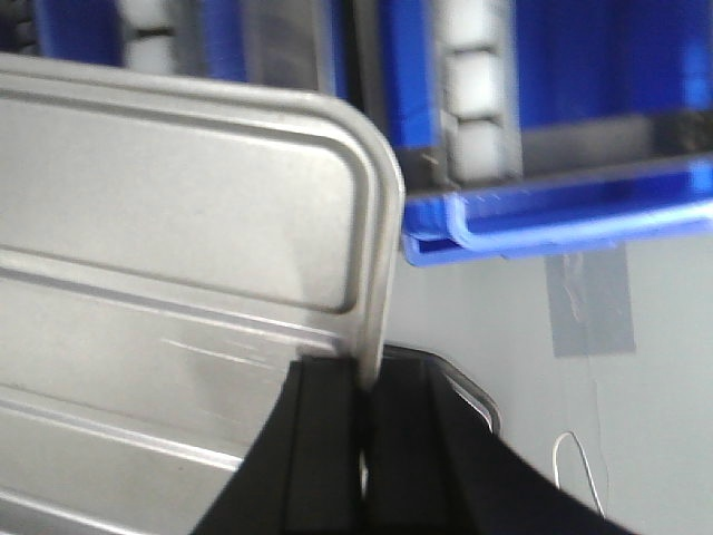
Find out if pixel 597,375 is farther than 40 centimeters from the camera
yep
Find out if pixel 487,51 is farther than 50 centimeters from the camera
nope
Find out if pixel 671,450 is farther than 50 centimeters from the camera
yep
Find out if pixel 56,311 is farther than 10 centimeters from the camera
yep
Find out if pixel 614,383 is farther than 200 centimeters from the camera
nope
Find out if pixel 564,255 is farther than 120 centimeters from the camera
nope
